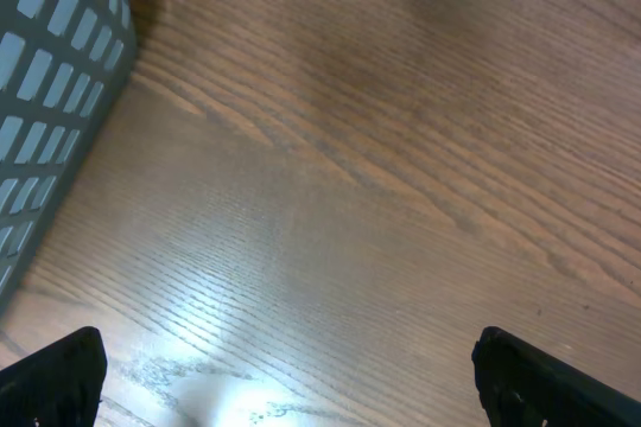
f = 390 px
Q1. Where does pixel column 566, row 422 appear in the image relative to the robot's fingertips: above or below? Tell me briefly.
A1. Pixel column 566, row 422 appears below the robot's fingertips in the image.

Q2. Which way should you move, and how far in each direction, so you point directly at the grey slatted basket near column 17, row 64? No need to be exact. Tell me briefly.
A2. That's 12 cm to the left and 6 cm up.

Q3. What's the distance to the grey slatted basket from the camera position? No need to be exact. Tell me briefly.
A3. Roughly 18 cm from the viewpoint.

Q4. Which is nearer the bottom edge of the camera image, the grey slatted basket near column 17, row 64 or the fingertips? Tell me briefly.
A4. The fingertips are closer to the bottom edge than the grey slatted basket near column 17, row 64.

